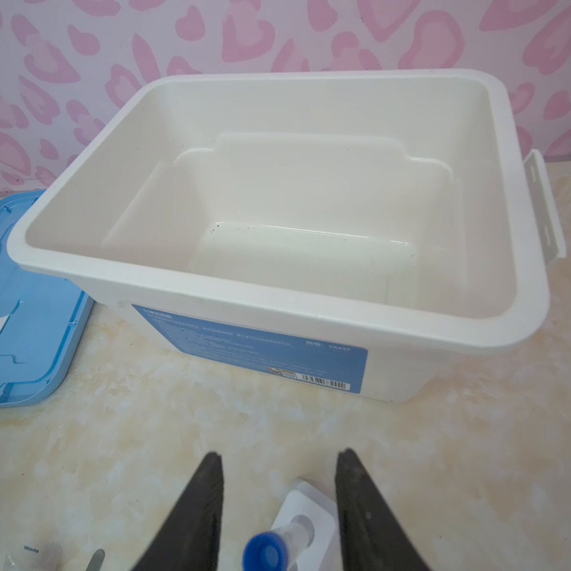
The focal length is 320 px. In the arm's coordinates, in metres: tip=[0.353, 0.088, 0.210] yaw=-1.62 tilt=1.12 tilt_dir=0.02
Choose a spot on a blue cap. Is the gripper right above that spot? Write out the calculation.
Blue cap: pixel (264, 552)
Where the gripper would land: (308, 510)
Offset right in the picture ≈ -0.009 m
Offset up in the picture ≈ -0.019 m
Picture right, in the arm's axes = (cos(yaw), sin(yaw)) = (cos(-1.62), sin(-1.62)) = (-0.049, -0.999)
Picture up, in the arm's axes = (-sin(yaw), cos(yaw)) = (0.999, -0.049)
Move = offset right × picture right + offset up × picture up = -0.009 × (-0.049, -0.999) + (-0.019) × (0.999, -0.049) = (-0.019, 0.010) m
Goal = tip + move = (0.353, 0.088) + (-0.019, 0.010) = (0.334, 0.098) m
Length of the move = √((-0.019)² + 0.010²) = 0.021 m
Lined up (within 0.02 m)? 0.021 ≥ 0.02, so no
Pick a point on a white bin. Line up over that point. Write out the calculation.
White bin: pixel (302, 222)
Where the gripper would land: (308, 510)
Offset right in the picture ≈ 0.012 m
Offset up in the picture ≈ 0.290 m
Picture right, in the arm's axes = (cos(yaw), sin(yaw)) = (cos(-1.62), sin(-1.62)) = (-0.049, -0.999)
Picture up, in the arm's axes = (-sin(yaw), cos(yaw)) = (0.999, -0.049)
Move = offset right × picture right + offset up × picture up = 0.012 × (-0.049, -0.999) + 0.290 × (0.999, -0.049) = (0.289, -0.026) m
Goal = tip + move = (0.353, 0.088) + (0.289, -0.026) = (0.642, 0.062) m
Length of the move = √(0.289² + (-0.026)²) = 0.290 m
Lined up already (within 0.02 m)? 0.290 ≥ 0.02, so no
